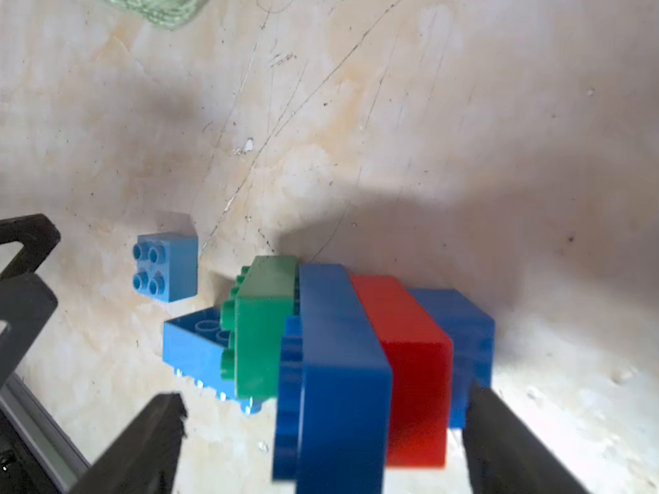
<question>In 'the blue square brick at (164,252) is ___ the camera than the green brick at (260,305)', which phrase, farther from or closer to, would make the sentence right?</question>
<answer>Farther from.</answer>
<question>If the blue square brick at (164,252) were slid straight up to the top edge of the photo, would it still be in the right half?</question>
<answer>No.</answer>
<question>Where should a robot be, right or left of the blue square brick at (164,252), to pull it away from the side edge of the picture it's nearest?</question>
<answer>Right.</answer>
